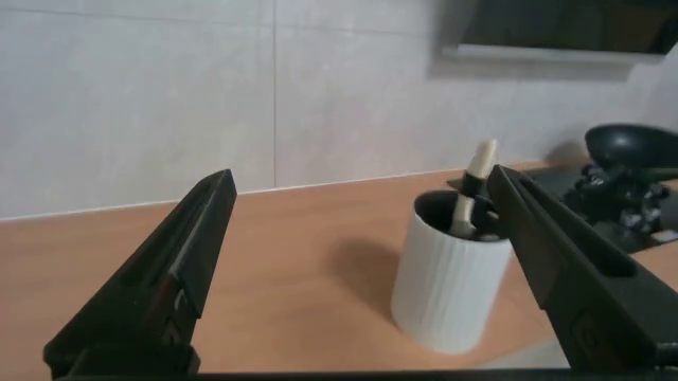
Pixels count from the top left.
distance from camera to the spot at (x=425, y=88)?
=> About 0.851 meters
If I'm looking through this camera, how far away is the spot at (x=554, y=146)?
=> About 1.166 meters
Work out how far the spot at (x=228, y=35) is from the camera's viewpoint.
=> About 0.634 meters
